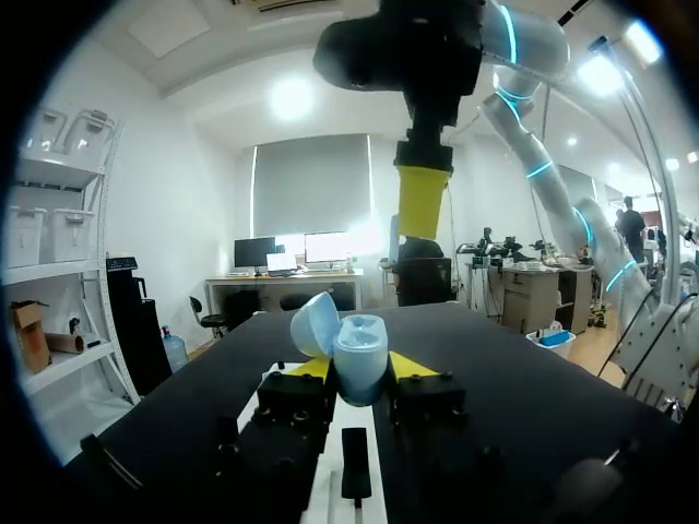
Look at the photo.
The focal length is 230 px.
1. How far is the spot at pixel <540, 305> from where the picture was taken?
~135.6 cm
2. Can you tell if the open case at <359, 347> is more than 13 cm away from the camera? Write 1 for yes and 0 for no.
0
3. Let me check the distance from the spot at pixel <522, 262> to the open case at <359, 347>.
~201.4 cm
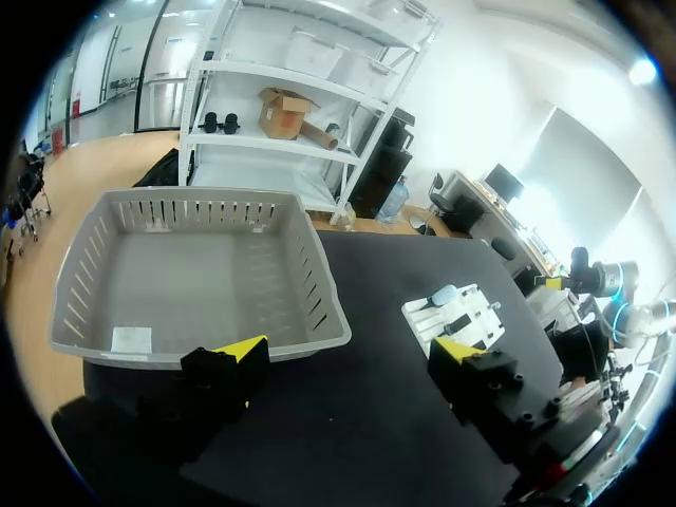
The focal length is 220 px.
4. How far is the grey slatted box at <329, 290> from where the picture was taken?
~23.4 cm
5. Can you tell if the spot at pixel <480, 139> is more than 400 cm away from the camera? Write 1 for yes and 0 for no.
0
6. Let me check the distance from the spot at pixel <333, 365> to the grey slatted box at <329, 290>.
~9.8 cm
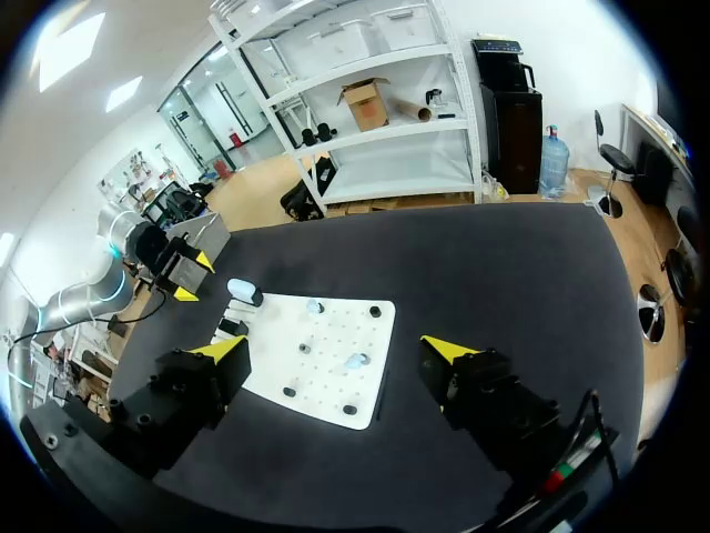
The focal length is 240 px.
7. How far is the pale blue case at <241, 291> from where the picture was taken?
~34.4 cm
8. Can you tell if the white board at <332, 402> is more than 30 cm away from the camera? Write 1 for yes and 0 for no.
0
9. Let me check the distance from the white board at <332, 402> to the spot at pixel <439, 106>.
~155.8 cm
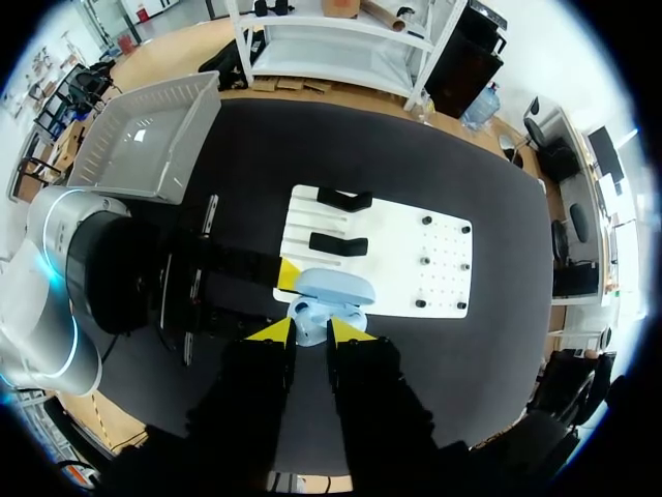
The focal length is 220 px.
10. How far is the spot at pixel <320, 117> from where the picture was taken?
~33.1 cm
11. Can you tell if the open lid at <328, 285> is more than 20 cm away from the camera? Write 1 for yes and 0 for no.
0
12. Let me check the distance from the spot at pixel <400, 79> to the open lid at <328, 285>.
~165.0 cm
